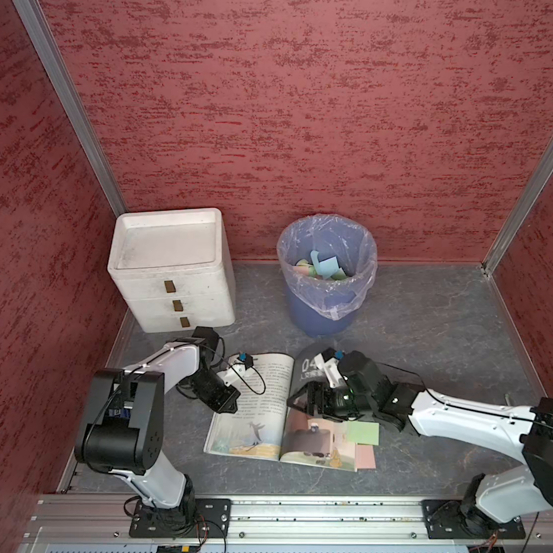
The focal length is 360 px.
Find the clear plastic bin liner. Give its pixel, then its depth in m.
(345, 242), 0.992 m
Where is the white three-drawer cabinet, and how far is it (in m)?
(174, 268), 0.876 m
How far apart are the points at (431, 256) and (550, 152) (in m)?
0.44
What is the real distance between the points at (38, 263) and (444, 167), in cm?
101.7
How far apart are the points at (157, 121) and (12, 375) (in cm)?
65.3
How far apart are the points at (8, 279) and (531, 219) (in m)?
1.30
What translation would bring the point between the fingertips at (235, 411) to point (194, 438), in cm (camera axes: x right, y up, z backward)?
-9.3, -5.4, 3.4
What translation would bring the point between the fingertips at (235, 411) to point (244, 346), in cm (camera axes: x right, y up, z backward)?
0.0, 14.4, -13.2
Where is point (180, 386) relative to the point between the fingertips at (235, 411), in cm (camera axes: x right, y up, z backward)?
-8.8, 10.0, 14.8
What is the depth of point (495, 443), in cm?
49.9
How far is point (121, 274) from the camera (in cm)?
87.0
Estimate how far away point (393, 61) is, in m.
0.79
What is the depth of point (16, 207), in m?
0.70
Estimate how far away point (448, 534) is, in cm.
73.6
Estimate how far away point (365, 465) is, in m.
0.82
